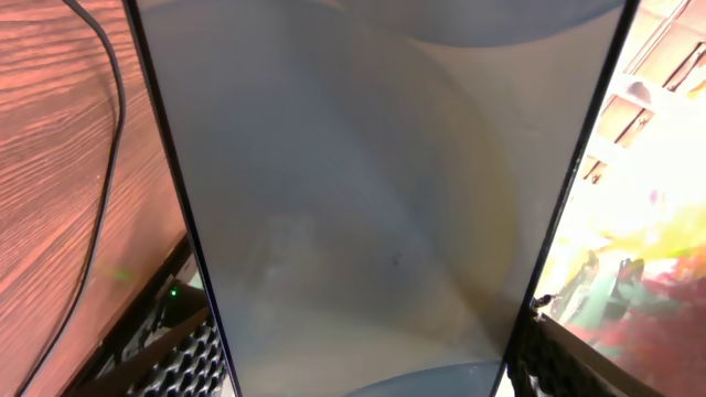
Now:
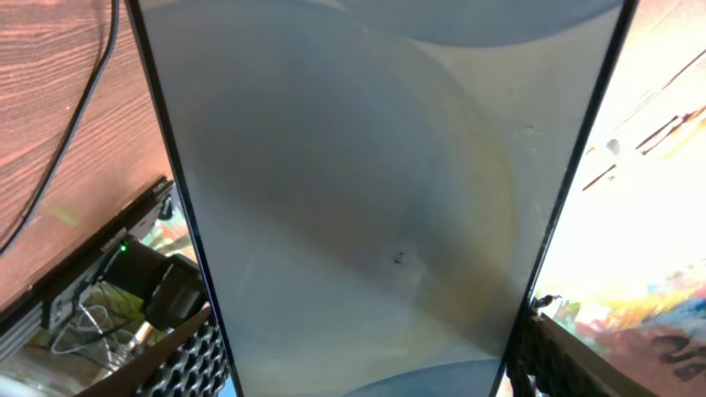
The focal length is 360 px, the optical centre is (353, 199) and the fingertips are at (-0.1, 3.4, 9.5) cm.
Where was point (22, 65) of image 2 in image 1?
[53, 149]
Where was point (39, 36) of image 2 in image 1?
[61, 121]
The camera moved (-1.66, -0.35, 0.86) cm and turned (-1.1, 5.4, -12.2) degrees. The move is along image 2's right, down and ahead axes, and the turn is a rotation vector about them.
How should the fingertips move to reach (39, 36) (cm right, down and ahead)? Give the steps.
Same point in image 1: (61, 121)
Lens distortion: small
With the camera's turn undone = (61, 121) rotated by (1.1, -5.4, 12.2) degrees = (25, 37)
Shift in x = 25 - 39 = -14 px
Pixels from centre = 25 - 353 = -328 px
Depth = (focal length * move right - pixels from centre * move ahead) / shift = (360 * (-1.66) - (-328) * 0.86) / (-14) = (-597.6 - (-282.08)) / (-14) = -315.52 / (-14) = 22.5 cm
Right of the camera ≈ -19.9 cm
Down from the camera ≈ -10.3 cm
From the fingertips = (right, down, depth) - fingertips = (-19.9, -10.3, 22.5) - (-0.1, 3.4, 9.5) = (-19.8, -13.7, 13.0) cm
If I closed now, would that point be between the fingertips? no
